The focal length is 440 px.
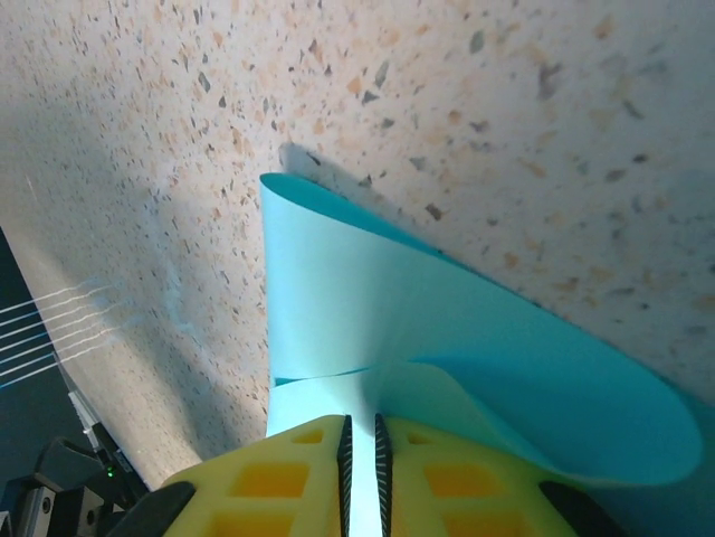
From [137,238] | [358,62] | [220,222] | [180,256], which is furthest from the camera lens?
[137,238]

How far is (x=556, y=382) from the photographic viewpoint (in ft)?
0.20

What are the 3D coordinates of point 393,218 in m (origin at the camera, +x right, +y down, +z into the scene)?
(0.006, -0.009, 0.071)

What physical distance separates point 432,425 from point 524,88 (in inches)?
2.30

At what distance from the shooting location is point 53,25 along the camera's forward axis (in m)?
0.15

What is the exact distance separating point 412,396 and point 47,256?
39.6 centimetres

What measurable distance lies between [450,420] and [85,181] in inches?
7.70

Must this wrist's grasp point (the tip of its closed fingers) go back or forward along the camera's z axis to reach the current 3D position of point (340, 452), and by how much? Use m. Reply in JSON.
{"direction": "back", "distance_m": 0.019}

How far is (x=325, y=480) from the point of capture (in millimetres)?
63

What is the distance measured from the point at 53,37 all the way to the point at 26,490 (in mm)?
172

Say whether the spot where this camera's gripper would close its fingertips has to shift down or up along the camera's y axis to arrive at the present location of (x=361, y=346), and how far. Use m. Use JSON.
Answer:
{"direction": "up", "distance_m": 0.020}

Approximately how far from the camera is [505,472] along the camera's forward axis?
6.5 cm

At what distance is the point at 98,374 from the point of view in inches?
15.41

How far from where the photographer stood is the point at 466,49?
0.05 meters

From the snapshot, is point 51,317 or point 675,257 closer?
point 675,257

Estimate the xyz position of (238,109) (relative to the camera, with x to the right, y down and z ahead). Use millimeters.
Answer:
(-25, -34, 91)

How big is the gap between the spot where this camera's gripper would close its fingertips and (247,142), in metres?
0.07

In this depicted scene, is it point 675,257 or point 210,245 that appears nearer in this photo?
point 675,257

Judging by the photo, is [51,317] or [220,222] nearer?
[220,222]

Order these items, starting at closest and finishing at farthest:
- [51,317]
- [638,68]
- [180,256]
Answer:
[638,68] → [180,256] → [51,317]

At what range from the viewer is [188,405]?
0.21 metres

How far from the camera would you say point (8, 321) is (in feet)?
2.07

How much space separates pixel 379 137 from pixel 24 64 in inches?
8.61

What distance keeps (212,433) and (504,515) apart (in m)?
0.17

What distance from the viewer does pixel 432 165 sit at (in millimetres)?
62

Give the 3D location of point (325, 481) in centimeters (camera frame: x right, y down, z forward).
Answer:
(-0.5, 3.0, 6.3)

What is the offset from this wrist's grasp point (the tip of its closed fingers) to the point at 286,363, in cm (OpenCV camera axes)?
(-2.0, -1.2, 1.8)
